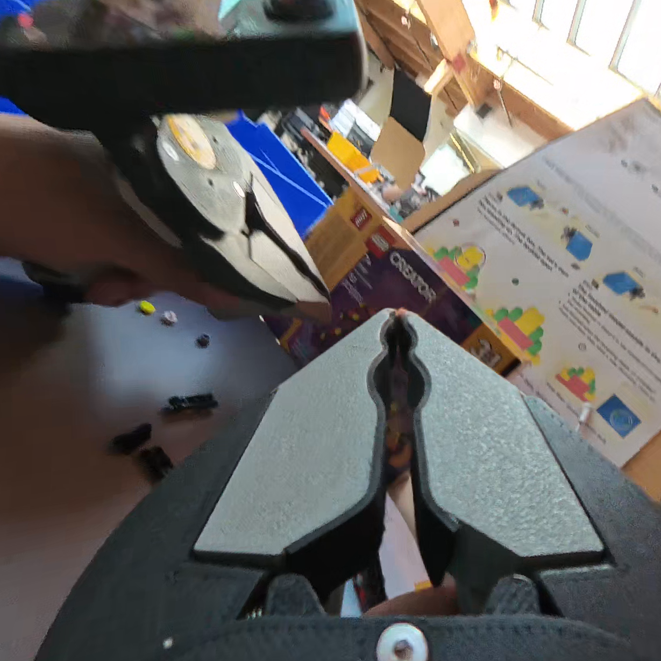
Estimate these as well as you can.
**Which object has the greater depth, pixel (x=207, y=155) or pixel (x=263, y=471)?**
Pixel (x=207, y=155).

**Quick one: depth of pixel (x=242, y=82)? In centimeters, please.**
15.9 cm.

**Which object lies further away from the lens, pixel (x=625, y=331) or pixel (x=77, y=161)?**
Pixel (x=625, y=331).

**Is pixel (x=197, y=411) located more distant from the camera compared to pixel (x=74, y=233)?**
Yes.

**Checking: how far is pixel (x=77, y=161) from pixel (x=197, y=411)? In centimeters, please.**
13.5 cm.

